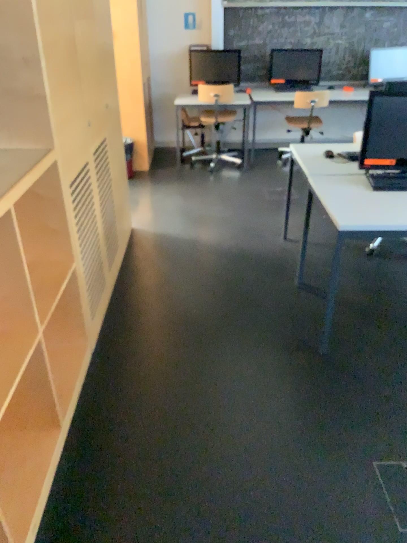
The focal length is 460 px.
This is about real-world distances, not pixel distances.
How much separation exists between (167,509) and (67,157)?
1508 mm

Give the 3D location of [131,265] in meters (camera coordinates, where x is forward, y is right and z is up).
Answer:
(3.23, -0.50, 0.00)

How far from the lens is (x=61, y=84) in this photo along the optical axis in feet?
6.54

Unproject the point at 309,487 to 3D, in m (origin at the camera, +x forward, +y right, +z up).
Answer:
(1.70, 0.40, -0.82)

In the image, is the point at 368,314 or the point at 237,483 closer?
the point at 237,483

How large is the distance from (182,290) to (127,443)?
1212 millimetres

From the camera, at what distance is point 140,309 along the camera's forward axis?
2.74m

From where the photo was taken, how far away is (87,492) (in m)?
1.69

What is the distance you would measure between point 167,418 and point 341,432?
74cm

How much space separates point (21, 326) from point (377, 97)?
77.1 inches

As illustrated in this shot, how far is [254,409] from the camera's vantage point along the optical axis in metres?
2.04

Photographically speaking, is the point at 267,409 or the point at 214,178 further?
the point at 214,178

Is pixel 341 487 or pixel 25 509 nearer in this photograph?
pixel 25 509

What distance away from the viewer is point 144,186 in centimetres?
473

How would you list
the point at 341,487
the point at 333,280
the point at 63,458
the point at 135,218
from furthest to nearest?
the point at 135,218 → the point at 333,280 → the point at 63,458 → the point at 341,487

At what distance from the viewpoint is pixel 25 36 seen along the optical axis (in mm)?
1661

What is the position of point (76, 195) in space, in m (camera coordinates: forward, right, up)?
(2.16, -0.60, 0.33)

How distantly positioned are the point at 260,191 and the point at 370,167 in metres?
2.24

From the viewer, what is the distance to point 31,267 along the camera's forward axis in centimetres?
191

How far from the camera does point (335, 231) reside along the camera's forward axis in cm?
205

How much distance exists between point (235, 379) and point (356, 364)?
62 centimetres

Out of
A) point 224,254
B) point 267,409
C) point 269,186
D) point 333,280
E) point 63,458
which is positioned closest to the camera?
point 63,458

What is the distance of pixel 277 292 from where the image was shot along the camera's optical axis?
2.90m
